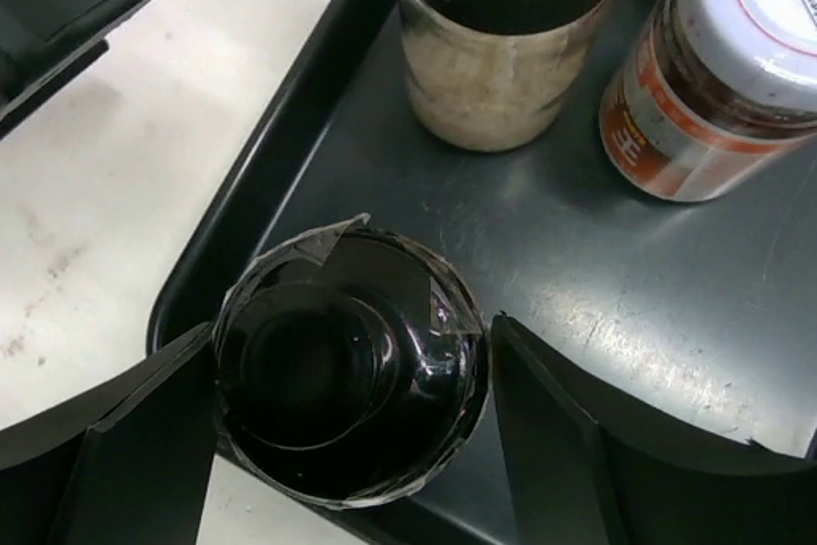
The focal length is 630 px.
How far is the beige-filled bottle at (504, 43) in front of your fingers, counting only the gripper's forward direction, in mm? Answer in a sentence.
Counting only the direction the gripper points, the beige-filled bottle at (504, 43) is ahead of the jaw tips by 69 mm.
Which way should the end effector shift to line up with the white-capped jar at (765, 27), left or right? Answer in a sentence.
To reach the white-capped jar at (765, 27), the hand has to go right.
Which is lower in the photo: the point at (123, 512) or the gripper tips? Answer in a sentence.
The point at (123, 512) is lower in the photo.
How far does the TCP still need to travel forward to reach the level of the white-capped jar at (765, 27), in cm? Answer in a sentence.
The along-axis distance from the fingertips to the white-capped jar at (765, 27) works out to 5.2 cm.
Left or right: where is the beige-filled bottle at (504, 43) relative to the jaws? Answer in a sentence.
The beige-filled bottle at (504, 43) lies to the gripper's right.
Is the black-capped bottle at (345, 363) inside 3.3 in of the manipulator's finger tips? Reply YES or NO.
YES
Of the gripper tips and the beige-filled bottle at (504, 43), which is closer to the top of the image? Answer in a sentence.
The beige-filled bottle at (504, 43) is nearer the top of the image than the gripper tips.
